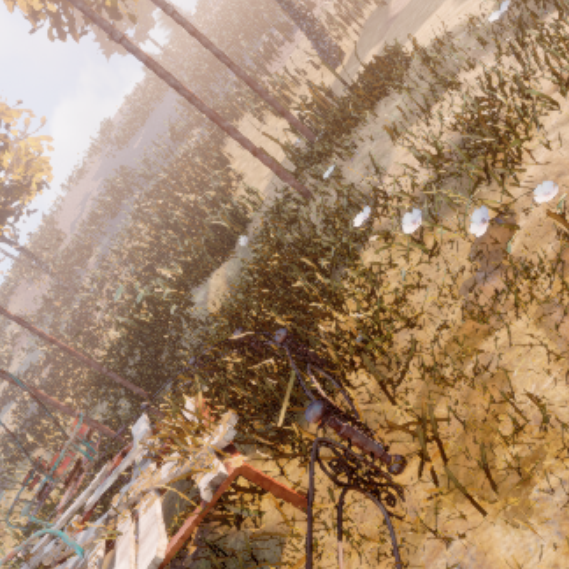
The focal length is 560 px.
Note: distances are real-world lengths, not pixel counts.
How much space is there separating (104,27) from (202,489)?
787 cm

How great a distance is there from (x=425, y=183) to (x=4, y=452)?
31.6 metres

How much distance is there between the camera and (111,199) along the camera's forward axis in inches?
1874

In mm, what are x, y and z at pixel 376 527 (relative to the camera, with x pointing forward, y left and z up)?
(3308, -576, -1513)

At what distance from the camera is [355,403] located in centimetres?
457

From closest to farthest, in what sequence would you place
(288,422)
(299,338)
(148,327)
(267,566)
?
(267,566)
(288,422)
(299,338)
(148,327)

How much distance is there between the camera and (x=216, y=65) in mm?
44737

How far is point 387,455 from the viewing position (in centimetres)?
369

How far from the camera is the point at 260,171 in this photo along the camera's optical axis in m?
22.3

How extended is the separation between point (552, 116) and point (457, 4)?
271 inches

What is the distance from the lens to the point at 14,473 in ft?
89.2

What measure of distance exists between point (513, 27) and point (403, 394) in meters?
5.11

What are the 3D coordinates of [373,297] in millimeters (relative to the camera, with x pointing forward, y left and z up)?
(5705, -938, -148)

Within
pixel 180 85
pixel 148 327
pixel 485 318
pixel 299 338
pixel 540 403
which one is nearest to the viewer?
pixel 540 403

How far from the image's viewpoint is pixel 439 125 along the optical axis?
24.1 ft

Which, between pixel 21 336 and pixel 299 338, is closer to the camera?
pixel 299 338

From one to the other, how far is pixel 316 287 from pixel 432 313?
250cm

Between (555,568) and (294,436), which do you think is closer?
(555,568)

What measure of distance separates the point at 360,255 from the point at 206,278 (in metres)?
9.21

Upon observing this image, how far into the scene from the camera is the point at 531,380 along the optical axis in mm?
3081

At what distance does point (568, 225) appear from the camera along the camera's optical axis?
3363 mm

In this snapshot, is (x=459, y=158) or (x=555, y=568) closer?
(x=555, y=568)

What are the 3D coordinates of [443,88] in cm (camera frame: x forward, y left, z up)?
(772, -222, 265)
